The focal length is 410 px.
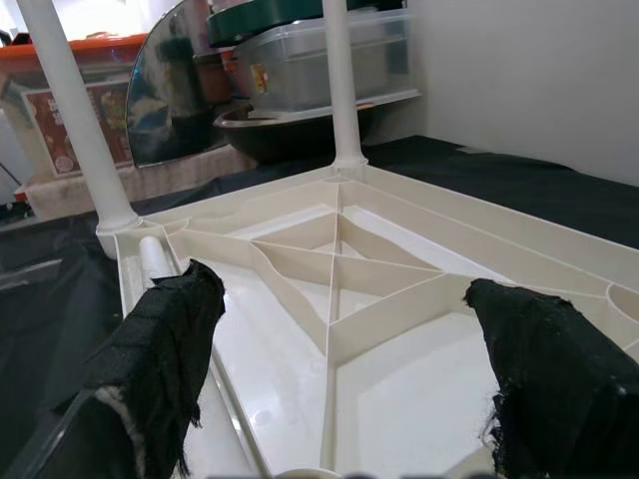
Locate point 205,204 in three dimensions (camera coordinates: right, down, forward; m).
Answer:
(-0.158, -0.047, 0.540)

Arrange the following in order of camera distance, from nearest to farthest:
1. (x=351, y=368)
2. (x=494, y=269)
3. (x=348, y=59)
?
(x=351, y=368)
(x=494, y=269)
(x=348, y=59)

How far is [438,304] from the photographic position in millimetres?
290

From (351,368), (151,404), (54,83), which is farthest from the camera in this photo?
(54,83)

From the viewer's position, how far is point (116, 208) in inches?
19.71

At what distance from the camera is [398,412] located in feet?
0.74

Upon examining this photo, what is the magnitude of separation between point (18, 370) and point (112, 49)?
0.82 m

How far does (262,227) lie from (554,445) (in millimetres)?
454

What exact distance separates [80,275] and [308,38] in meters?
0.50

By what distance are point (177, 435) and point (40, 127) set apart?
106.2 cm

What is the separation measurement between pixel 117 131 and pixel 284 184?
595 mm

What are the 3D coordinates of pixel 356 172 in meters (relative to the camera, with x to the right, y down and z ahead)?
(0.045, -0.095, 0.575)

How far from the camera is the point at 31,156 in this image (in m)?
0.93

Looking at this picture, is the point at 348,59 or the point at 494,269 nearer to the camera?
the point at 494,269

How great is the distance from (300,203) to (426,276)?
0.28m

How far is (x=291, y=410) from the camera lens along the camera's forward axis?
0.23 m

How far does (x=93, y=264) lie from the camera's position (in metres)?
0.47

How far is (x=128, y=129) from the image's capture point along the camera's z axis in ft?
3.09

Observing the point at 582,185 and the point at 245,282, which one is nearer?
the point at 245,282

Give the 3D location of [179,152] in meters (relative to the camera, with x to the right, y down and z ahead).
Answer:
(-0.358, -0.215, 1.000)

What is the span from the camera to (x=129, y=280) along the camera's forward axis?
38.7 centimetres

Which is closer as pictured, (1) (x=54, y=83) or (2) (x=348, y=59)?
(1) (x=54, y=83)

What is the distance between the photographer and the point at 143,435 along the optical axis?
0.07 meters
